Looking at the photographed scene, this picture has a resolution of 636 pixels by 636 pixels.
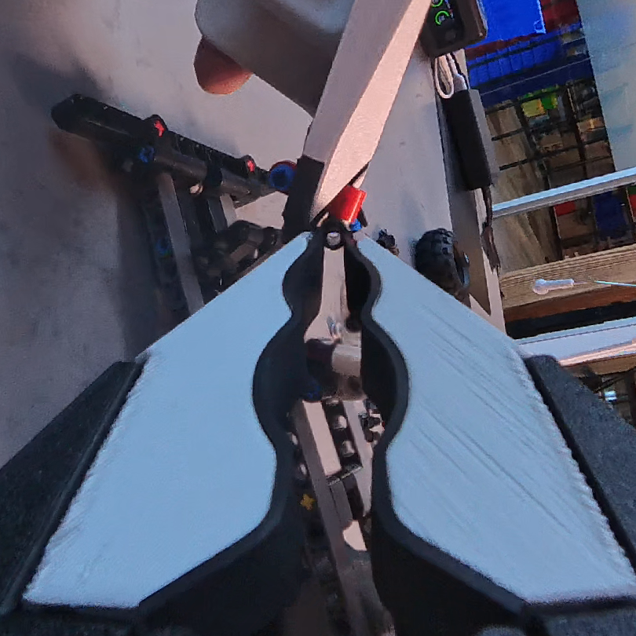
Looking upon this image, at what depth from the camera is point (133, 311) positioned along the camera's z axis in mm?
182

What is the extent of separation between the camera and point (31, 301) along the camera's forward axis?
5.98 inches

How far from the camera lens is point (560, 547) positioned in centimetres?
6.9

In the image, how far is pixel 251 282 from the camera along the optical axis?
0.12 metres

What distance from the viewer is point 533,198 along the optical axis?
13.790 feet

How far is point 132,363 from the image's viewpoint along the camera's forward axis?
97 mm

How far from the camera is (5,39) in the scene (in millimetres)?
159

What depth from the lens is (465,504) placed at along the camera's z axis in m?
0.07
